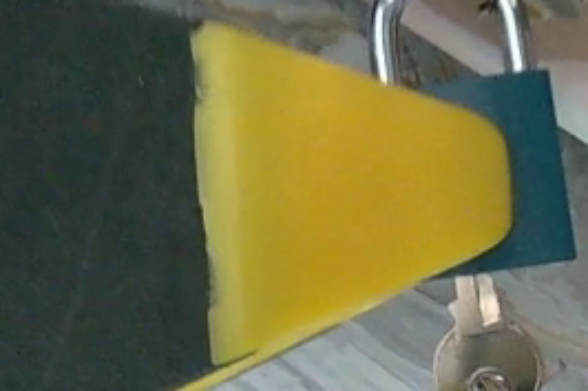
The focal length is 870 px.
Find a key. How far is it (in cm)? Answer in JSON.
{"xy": [485, 356], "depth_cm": 11.7}
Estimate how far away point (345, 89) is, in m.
0.094
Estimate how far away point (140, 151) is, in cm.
8.8
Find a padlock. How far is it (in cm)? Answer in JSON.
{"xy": [516, 98], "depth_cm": 10.7}
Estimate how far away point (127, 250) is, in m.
0.088
